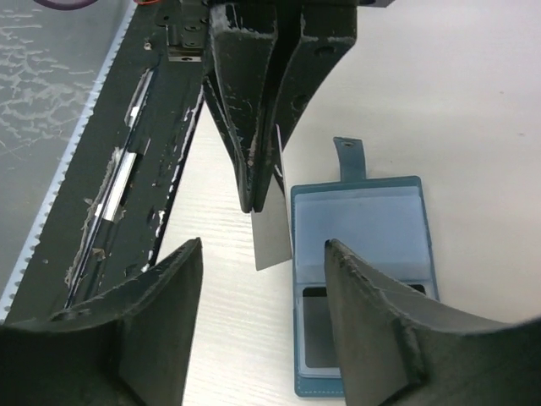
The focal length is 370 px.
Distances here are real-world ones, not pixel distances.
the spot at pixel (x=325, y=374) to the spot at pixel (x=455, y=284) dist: 0.11 meters
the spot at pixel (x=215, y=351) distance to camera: 0.27 meters
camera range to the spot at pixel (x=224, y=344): 0.27 meters
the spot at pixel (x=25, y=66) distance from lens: 0.42 meters
